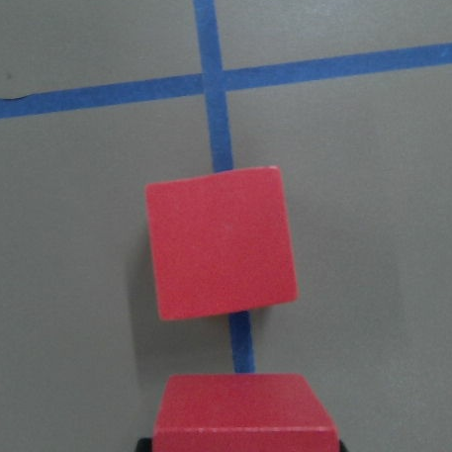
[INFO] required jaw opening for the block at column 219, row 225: 50 millimetres
